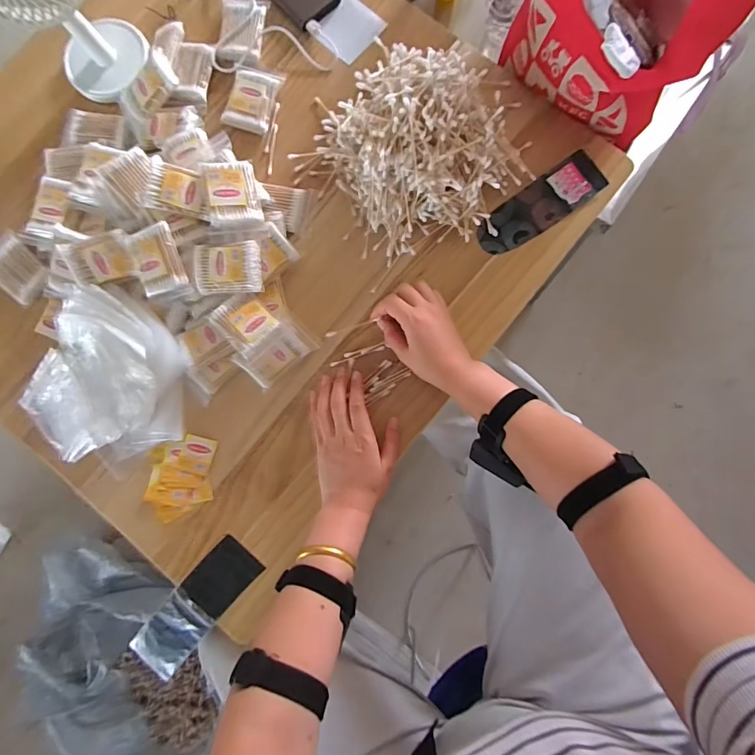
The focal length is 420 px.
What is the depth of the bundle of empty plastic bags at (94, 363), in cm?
51.6
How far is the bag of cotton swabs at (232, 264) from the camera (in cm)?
50.0
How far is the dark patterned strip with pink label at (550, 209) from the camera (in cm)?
54.8
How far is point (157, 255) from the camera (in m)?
0.494
